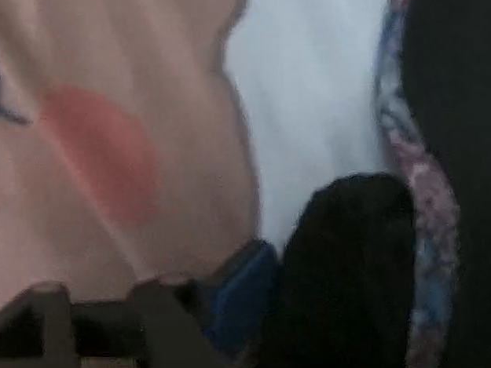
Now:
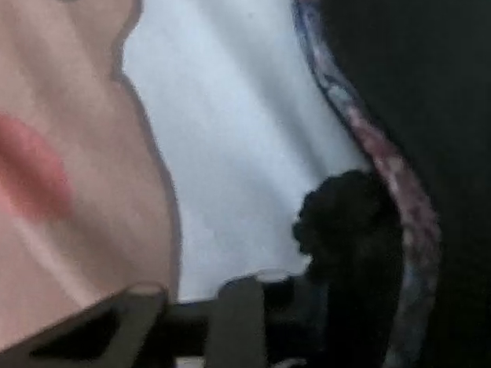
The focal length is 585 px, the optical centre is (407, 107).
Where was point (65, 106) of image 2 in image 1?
[164, 93]
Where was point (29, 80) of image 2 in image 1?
[127, 60]
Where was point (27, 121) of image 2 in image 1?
[122, 104]
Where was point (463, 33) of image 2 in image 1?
out of view
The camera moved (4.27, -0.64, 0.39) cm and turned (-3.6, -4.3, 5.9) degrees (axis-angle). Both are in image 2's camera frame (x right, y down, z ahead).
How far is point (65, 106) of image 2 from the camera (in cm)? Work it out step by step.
Same point in image 1: (164, 93)
Lens distortion: too large to triangulate
Depth ≈ 14.3 cm
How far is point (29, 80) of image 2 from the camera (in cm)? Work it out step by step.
Same point in image 1: (127, 60)
Lens distortion: too large to triangulate
Depth ≈ 13.8 cm
